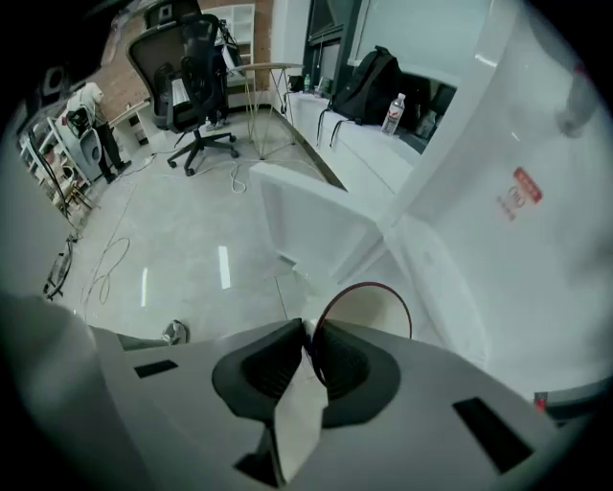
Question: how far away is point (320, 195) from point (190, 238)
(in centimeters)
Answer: approx 73.4 cm

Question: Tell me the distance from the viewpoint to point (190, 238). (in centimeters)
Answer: About 62.1 cm.

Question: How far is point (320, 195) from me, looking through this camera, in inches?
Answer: Close to 10.1 in.

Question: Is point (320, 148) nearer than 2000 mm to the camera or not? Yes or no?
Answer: yes

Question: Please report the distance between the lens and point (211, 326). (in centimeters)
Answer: Around 44.6 cm.

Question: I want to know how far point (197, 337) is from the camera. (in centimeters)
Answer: Its depth is about 41.5 cm.

